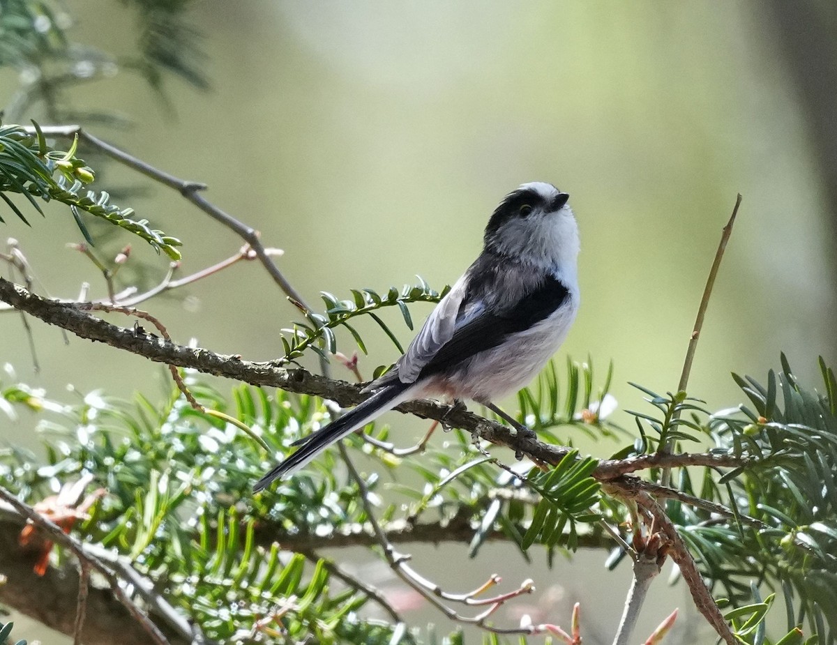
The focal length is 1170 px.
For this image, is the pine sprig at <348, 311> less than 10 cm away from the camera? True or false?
false

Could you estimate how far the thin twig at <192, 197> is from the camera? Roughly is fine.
about 35 cm

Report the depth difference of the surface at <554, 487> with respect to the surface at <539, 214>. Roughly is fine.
about -23 cm

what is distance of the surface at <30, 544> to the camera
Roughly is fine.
about 34 cm

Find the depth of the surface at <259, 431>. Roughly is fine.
about 36 cm

